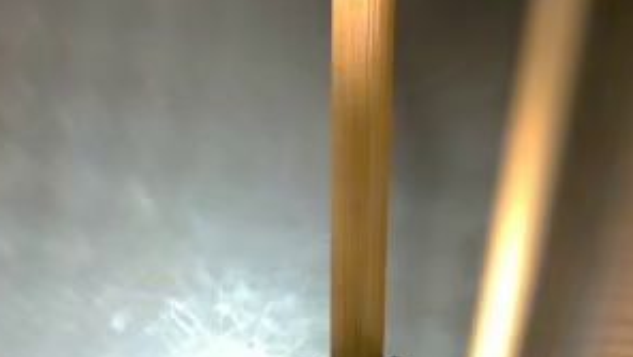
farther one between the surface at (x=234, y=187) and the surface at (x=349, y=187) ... the surface at (x=234, y=187)
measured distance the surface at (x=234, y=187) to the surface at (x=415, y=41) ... 6.0 cm
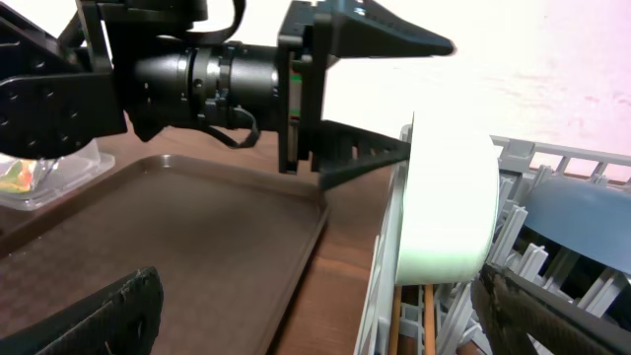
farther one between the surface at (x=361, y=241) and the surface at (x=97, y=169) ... the surface at (x=97, y=169)
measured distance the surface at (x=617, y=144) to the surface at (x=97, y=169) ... 79.9 cm
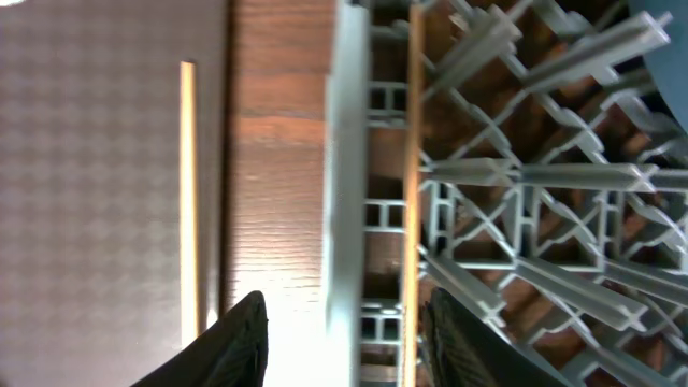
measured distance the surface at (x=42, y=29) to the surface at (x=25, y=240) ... 12.9 cm
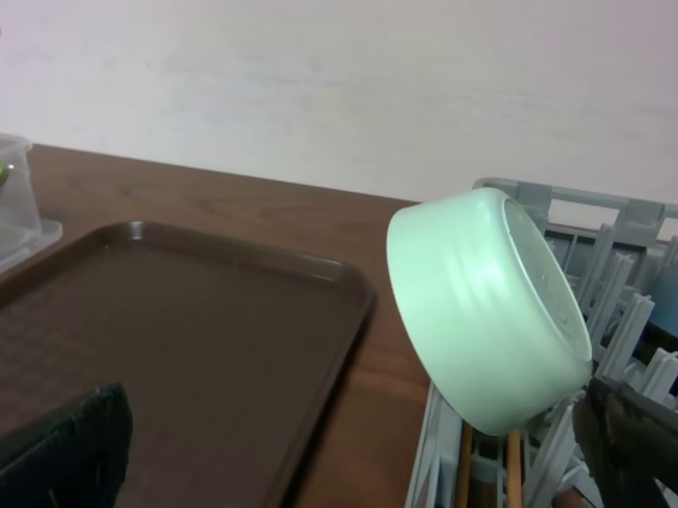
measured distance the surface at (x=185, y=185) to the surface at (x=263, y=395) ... 39.2 cm
